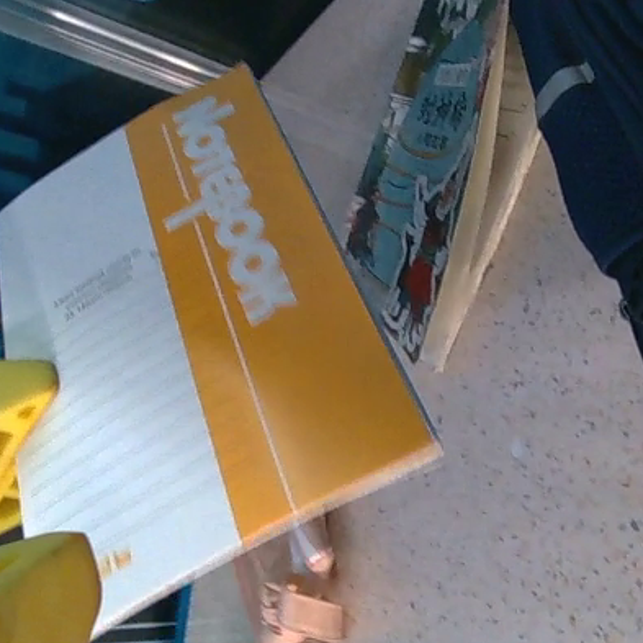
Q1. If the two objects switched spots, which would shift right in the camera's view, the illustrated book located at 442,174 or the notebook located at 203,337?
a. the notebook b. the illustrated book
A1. a

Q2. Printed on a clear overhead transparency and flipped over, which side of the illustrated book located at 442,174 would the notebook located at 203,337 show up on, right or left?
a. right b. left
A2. a

